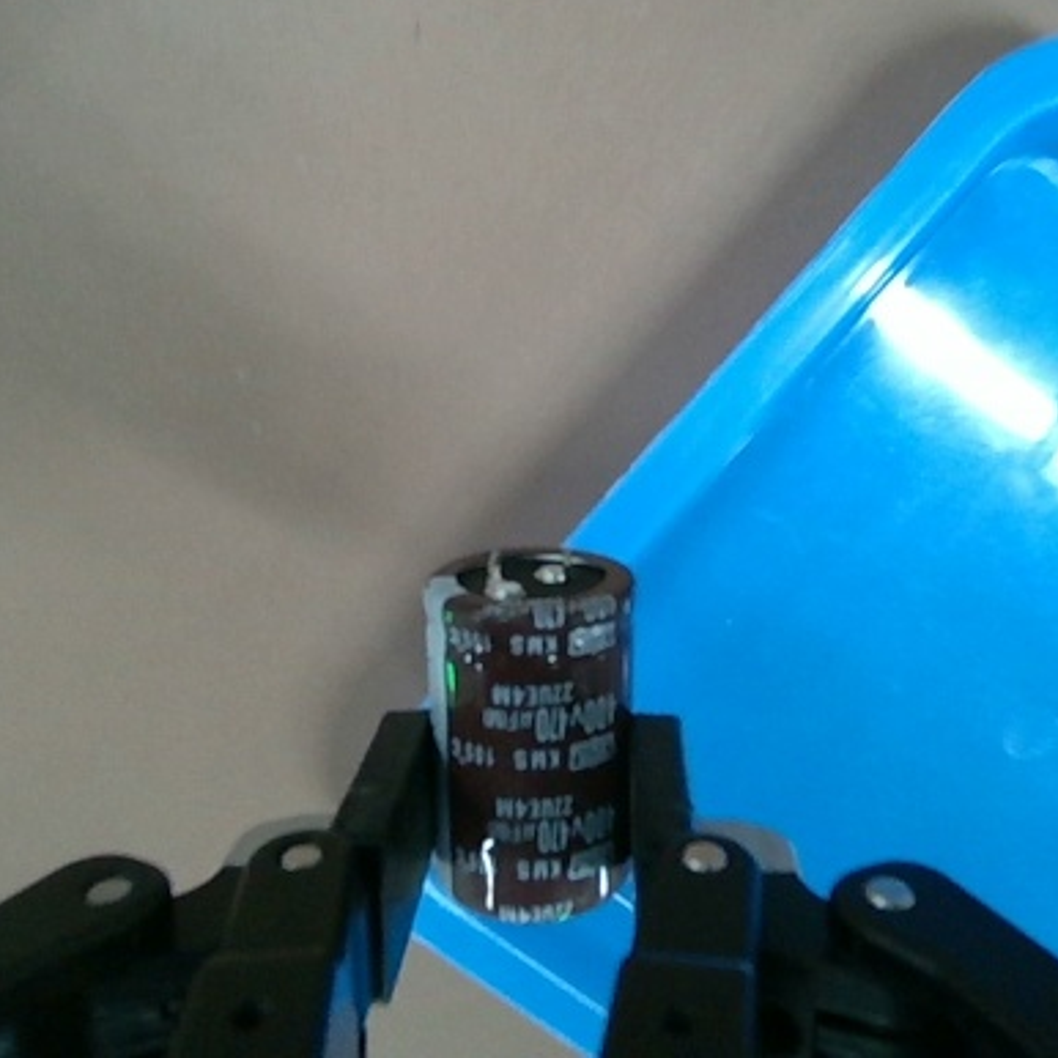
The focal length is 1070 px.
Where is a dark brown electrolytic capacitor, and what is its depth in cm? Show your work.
Position in the image: (527, 703)
Edge pixels: (531, 552), (531, 922)
Apparent span = 922 - 552 = 370 px
Physical span ≈ 5.1 cm
Depth = focal length · physical span / apparent span = 1070 · 5.1 / 370 = 14.7 cm
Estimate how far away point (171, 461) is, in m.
0.26
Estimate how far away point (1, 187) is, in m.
0.24
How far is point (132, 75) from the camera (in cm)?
23.8
